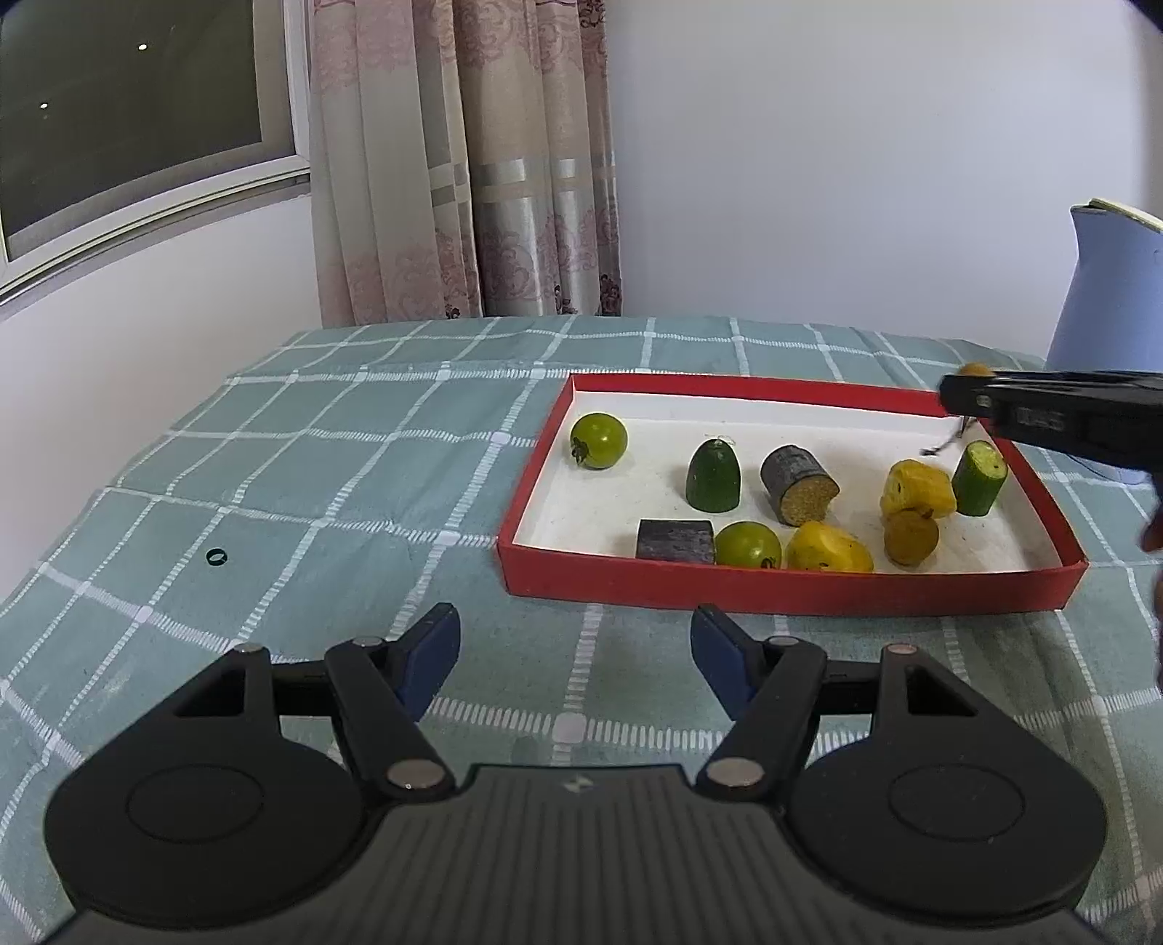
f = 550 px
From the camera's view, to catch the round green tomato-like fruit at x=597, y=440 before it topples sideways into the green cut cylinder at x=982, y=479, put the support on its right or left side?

right

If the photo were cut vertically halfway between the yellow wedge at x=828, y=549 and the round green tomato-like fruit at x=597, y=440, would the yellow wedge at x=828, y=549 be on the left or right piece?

right

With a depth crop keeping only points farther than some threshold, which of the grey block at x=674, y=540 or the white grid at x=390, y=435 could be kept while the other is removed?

the white grid

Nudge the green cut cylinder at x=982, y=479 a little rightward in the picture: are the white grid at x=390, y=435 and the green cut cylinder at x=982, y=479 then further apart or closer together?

further apart

